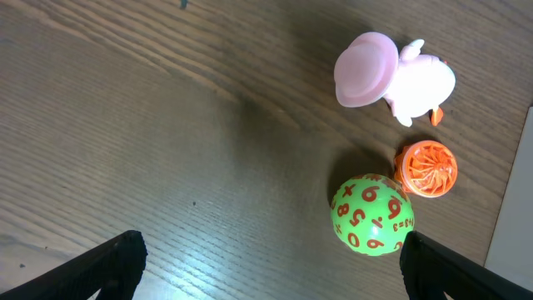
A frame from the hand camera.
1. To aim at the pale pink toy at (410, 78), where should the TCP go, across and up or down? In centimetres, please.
right by 12.5 cm, up by 2.5 cm
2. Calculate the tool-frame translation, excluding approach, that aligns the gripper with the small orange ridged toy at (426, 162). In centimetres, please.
right by 14.4 cm, down by 4.5 cm
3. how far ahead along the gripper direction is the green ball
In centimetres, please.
approximately 8.6 cm
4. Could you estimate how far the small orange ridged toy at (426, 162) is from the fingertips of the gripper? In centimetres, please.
approximately 20.9 cm
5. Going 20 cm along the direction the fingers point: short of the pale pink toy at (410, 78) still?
no
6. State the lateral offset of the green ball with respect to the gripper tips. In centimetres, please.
right by 7.7 cm
